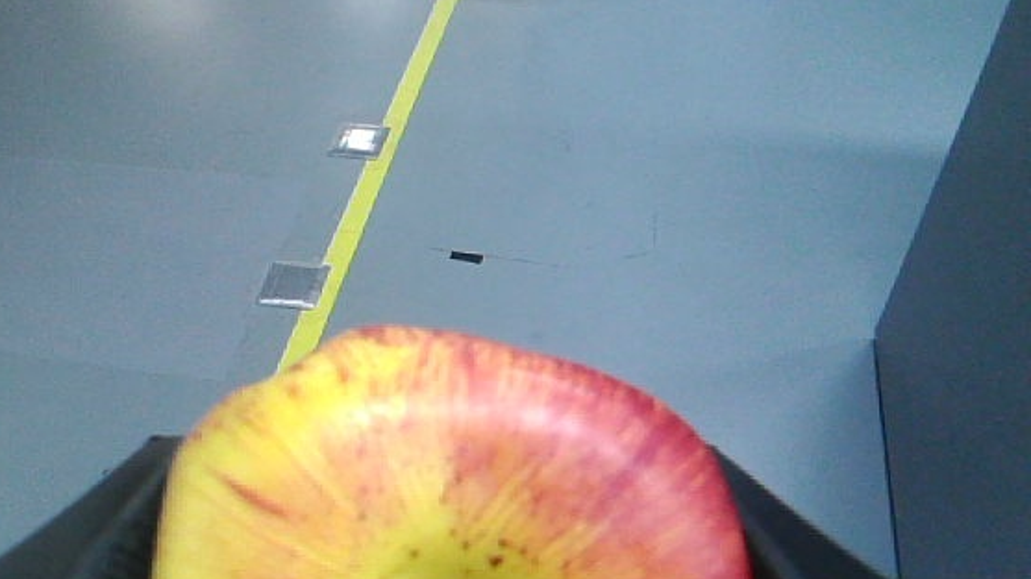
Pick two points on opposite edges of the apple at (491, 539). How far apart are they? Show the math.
True size ≈ 5.9 cm
Endpoints: (158, 539), (743, 539)
Size in pixels = 743 − 158 = 585 px
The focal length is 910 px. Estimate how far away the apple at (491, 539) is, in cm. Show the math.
Depth = focal length × true size / size in pixels = 910 × 5.9 / 585 = 9.2 cm
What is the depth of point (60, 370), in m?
1.643
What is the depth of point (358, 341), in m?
0.105
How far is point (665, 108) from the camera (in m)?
1.998
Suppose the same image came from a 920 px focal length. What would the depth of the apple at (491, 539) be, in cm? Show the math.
Depth = focal length × true size / size in pixels = 920 × 5.9 / 585 = 9.3 cm
